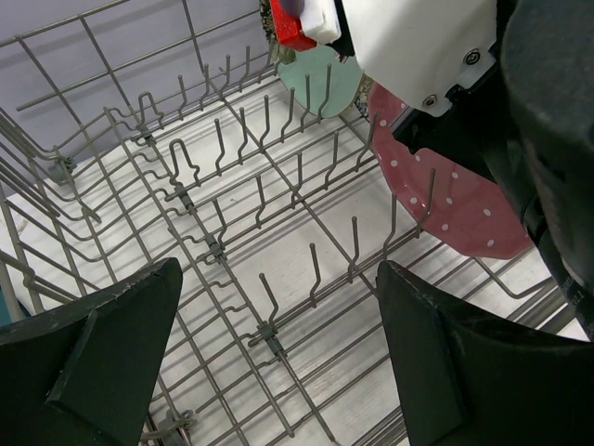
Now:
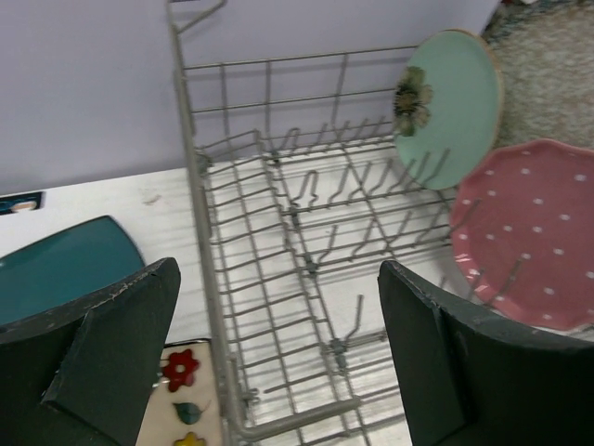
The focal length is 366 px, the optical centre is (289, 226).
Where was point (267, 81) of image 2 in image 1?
[95, 44]
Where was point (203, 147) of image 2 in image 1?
[56, 147]
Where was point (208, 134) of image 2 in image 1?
[56, 130]
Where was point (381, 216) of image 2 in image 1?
[284, 164]
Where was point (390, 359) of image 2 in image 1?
[325, 327]
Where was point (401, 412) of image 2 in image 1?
[351, 380]
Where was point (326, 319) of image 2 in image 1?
[246, 303]
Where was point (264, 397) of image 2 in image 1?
[199, 416]
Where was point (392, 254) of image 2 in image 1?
[304, 204]
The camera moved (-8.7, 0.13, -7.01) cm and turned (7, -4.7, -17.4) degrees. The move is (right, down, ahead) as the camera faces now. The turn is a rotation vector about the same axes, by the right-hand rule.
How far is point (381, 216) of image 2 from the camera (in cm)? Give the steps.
In image 1: (284, 164)
Lens distortion: small
With the camera's turn undone = (284, 164) rotated by (-7, 4.7, 17.4) degrees = (325, 214)
Parallax in x = 325 - 381 = -56 px
Pixels from centre = 325 - 289 = 36 px
Depth = (focal length × move right - pixels from centre × move ahead) / parallax = (366 × (-8.7) - 36 × (-7.01)) / (-56) = (-3184.2 - (-252.36)) / (-56) = -2931.84 / (-56) = 52.4 cm
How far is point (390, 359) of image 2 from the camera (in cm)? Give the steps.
In image 1: (325, 327)
Lens distortion: small
With the camera's turn undone = (325, 327) rotated by (-7, 4.7, 17.4) degrees = (317, 389)
Parallax in x = 317 - 390 = -73 px
Pixels from centre = 317 - 289 = 28 px
Depth = (focal length × move right - pixels from centre × move ahead) / parallax = (366 × (-8.7) - 28 × (-7.01)) / (-73) = (-3184.2 - (-196.28)) / (-73) = -2987.92 / (-73) = 40.9 cm
